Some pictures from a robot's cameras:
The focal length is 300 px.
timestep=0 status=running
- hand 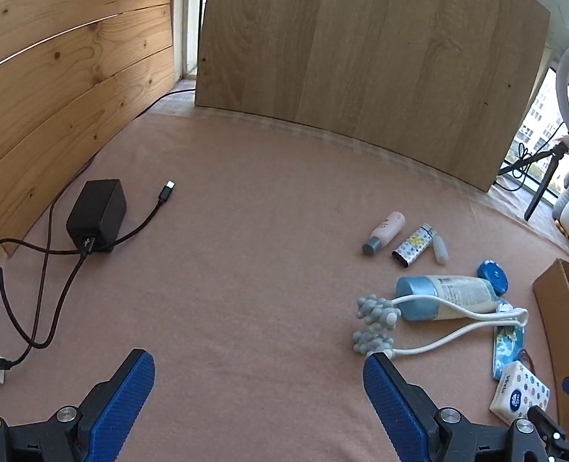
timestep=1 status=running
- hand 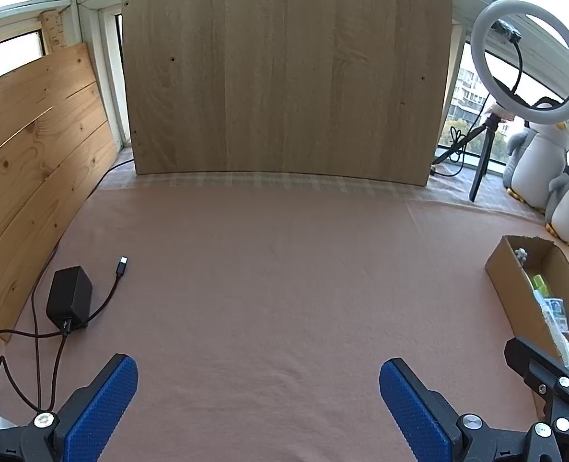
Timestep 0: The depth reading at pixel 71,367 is 6.6 in.
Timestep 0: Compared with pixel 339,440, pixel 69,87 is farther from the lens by 3.1 in.
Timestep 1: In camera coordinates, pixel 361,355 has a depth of 10.8 in.
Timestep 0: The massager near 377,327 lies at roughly 7.8 in from the camera.
